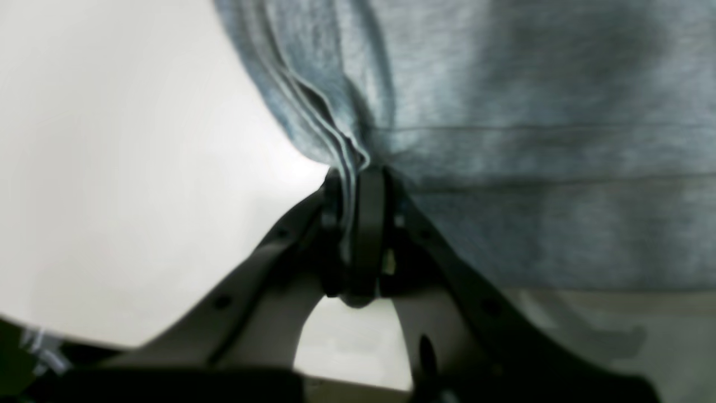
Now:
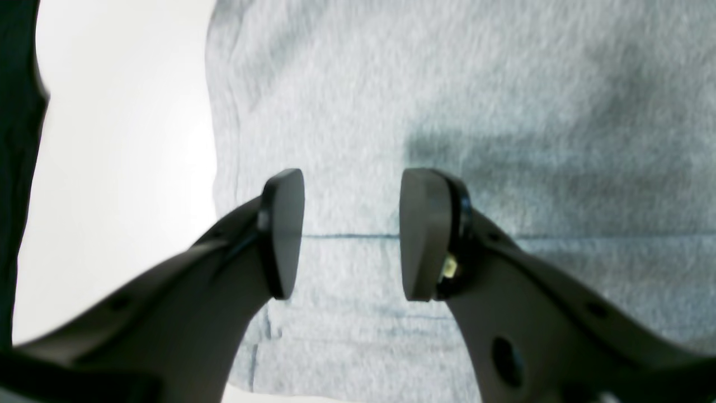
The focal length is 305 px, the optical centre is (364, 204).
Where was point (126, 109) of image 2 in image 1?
out of view
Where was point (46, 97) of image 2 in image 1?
out of view
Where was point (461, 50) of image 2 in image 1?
out of view
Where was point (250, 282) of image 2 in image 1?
on the gripper
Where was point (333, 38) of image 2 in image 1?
out of view
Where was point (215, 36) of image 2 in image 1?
out of view
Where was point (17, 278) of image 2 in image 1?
out of view
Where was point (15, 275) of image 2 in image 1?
out of view
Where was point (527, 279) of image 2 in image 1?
on the gripper
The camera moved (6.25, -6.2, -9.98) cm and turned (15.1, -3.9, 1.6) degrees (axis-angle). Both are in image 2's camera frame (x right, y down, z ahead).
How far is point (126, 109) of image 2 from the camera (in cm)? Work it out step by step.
In image 1: out of view, so can't triangulate
Depth ≈ 24.0 cm
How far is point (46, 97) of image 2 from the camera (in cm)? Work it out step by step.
In image 1: out of view, so can't triangulate
Depth ≈ 26.2 cm
